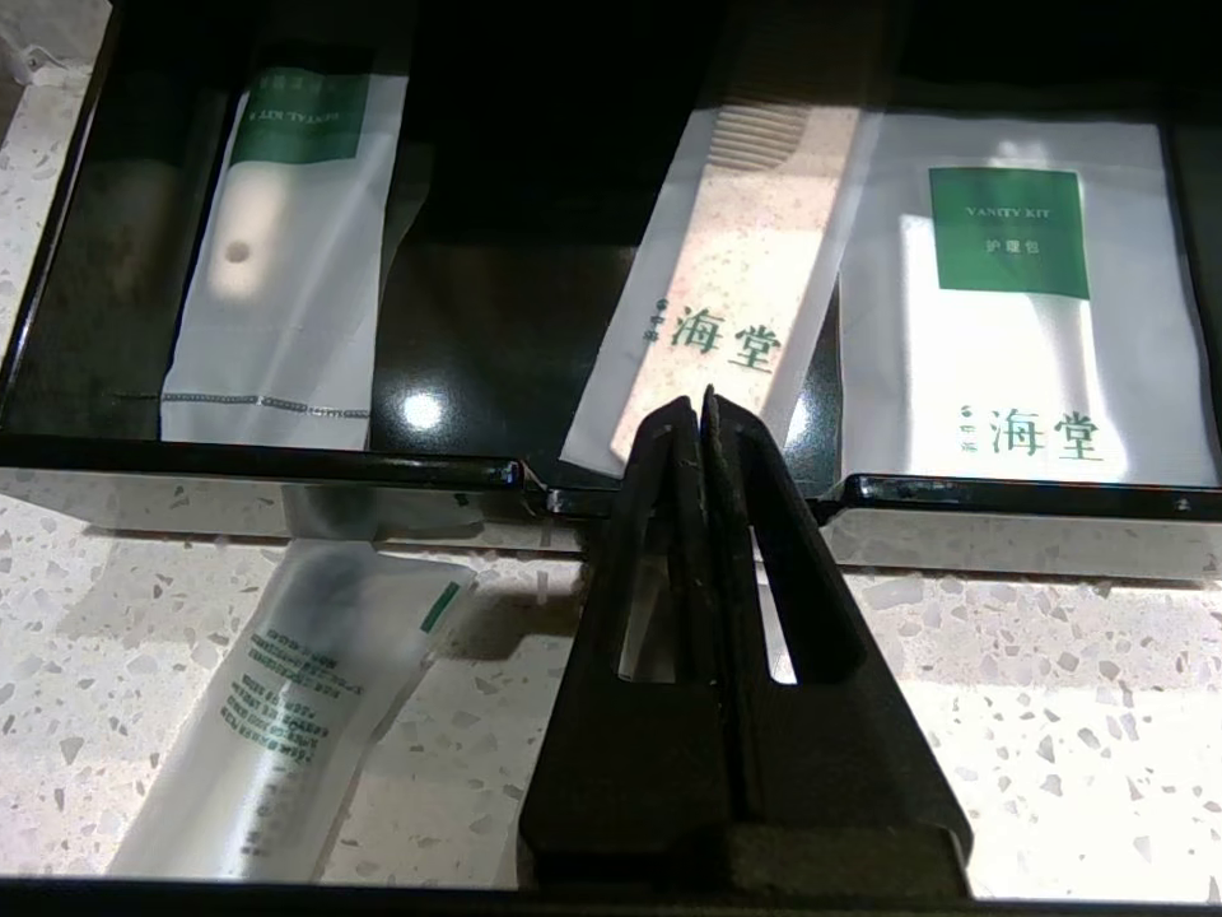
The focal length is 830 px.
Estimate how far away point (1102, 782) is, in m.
0.142
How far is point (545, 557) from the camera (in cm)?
15.8
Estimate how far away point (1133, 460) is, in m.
0.162
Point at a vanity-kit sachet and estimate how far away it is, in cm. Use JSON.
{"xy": [1012, 317], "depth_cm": 17.5}
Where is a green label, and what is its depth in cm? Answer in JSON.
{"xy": [303, 120], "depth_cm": 19.3}
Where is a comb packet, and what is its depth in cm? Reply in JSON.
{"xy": [708, 294], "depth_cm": 18.0}
